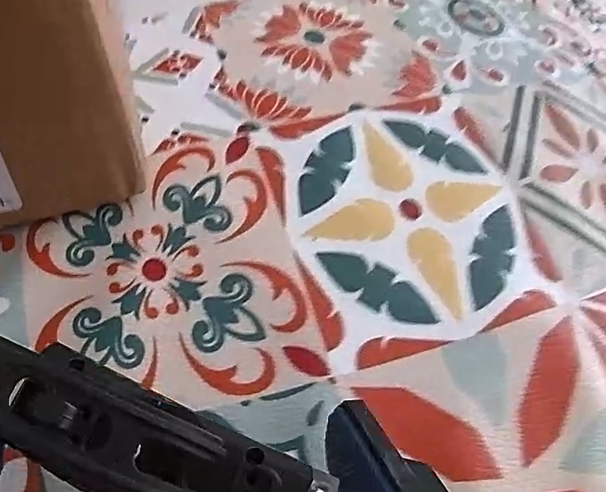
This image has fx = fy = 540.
I wonder if the surface at x=324, y=327 is further away from the camera than the surface at x=336, y=139. Write 1 for yes and 0 for no.
0

Has the surface at x=86, y=434 got more than 5.7 centimeters of space between it and the camera? Write 1 for yes and 0 for no.
1

Between the surface at x=532, y=0 and the surface at x=15, y=203, which is further from where the shot was taken? Reply in plain English.
My answer is the surface at x=532, y=0.

